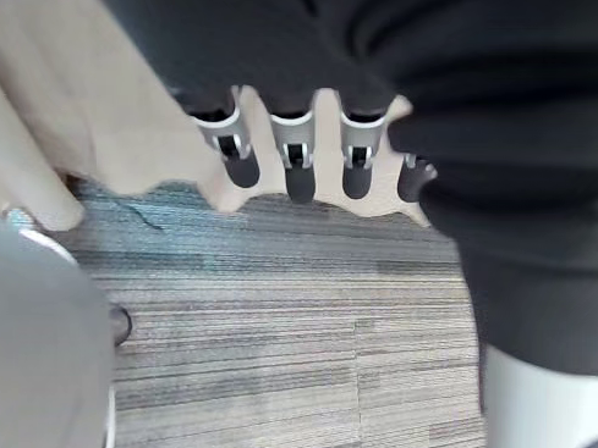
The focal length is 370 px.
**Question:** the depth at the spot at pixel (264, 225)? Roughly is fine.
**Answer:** 63 cm

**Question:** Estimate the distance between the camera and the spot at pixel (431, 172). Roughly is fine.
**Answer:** 13 cm

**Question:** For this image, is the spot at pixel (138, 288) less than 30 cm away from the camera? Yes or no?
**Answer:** no

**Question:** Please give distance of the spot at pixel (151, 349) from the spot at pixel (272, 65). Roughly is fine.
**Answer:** 54 cm

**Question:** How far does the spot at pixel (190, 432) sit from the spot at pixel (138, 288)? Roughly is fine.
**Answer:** 22 cm

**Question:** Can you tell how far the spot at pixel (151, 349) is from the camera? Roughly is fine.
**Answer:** 54 cm

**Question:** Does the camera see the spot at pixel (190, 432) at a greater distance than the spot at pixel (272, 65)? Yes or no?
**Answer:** yes

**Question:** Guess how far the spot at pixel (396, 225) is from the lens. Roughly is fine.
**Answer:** 71 cm

